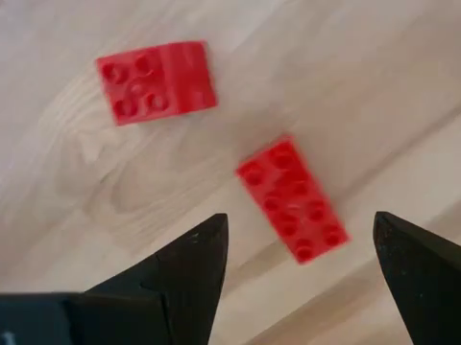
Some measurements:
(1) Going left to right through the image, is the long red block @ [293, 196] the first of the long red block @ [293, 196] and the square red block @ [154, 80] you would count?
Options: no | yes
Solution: no
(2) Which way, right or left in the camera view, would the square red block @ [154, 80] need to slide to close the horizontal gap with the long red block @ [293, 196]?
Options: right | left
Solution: right
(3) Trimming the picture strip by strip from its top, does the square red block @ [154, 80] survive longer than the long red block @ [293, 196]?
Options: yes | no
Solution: no
